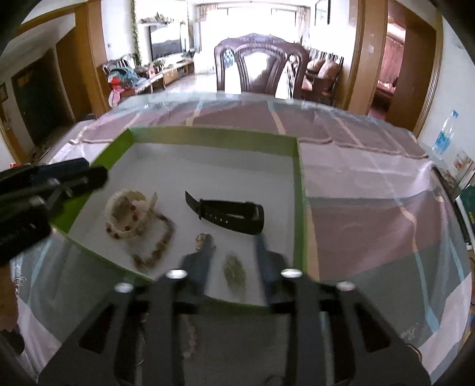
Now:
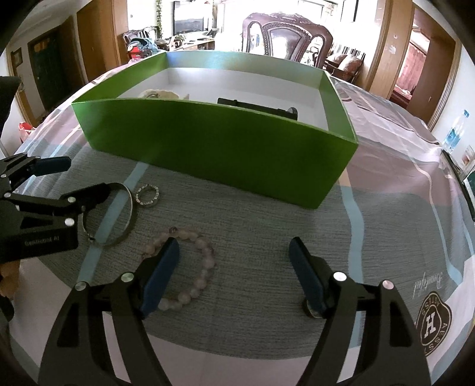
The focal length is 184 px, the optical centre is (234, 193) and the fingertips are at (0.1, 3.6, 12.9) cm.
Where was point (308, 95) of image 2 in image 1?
[280, 164]
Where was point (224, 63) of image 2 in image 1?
[192, 139]
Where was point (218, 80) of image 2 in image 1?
[186, 153]
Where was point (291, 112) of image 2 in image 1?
[256, 218]
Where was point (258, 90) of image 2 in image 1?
[227, 164]
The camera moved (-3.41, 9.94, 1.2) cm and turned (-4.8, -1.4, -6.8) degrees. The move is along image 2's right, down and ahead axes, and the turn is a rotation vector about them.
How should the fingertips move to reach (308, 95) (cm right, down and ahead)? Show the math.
Match in image 1: (280, 164)
Lens distortion: too large to triangulate
Depth ~ 24.0 cm
Right of the camera ~ 11.6 cm
Down from the camera ~ -15.3 cm
Offset = (right, down, depth) - fingertips = (11.6, -15.3, 24.0) - (0.1, 3.6, 12.9) = (11.5, -18.9, 11.1) cm
Would closing now pinch that exact spot? no
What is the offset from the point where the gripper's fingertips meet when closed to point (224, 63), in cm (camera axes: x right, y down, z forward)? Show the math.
Match in image 1: (192, 139)
Lens distortion: too large to triangulate
Depth ~ 24.0 cm
Right of the camera ~ -1.6 cm
Down from the camera ~ -20.9 cm
Offset = (right, down, depth) - fingertips = (-1.6, -20.9, 24.0) - (0.1, 3.6, 12.9) = (-1.7, -24.5, 11.1) cm
Would closing now pinch that exact spot? no
